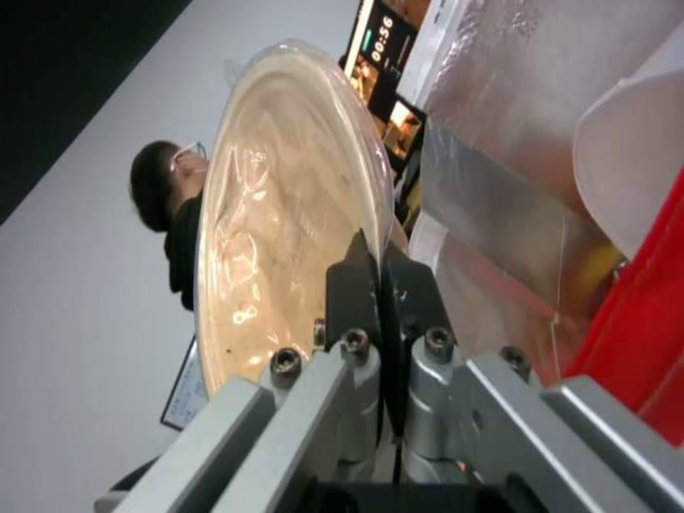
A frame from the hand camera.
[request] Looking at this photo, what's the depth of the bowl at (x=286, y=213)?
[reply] The camera sees the bowl at (x=286, y=213) at a depth of 0.21 m.
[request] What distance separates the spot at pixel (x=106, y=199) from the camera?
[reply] The range from the camera to the spot at pixel (x=106, y=199) is 2.78 m.
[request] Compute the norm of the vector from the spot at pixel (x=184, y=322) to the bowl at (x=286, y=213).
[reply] The distance from the spot at pixel (x=184, y=322) to the bowl at (x=286, y=213) is 2.58 m.
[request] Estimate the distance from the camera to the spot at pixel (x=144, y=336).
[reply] The range from the camera to the spot at pixel (x=144, y=336) is 2.43 m.
